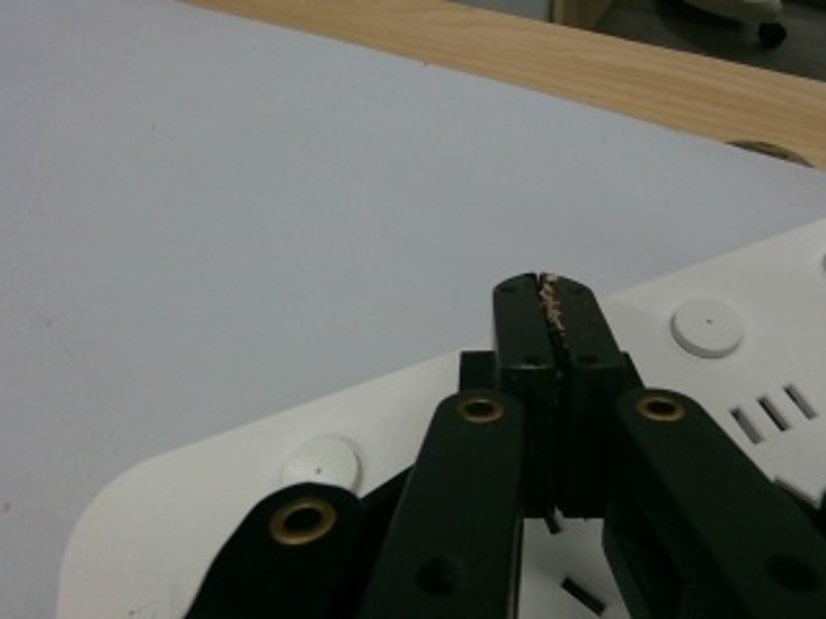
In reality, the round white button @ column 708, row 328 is 14 mm wide.
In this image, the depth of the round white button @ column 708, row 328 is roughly 118 mm.
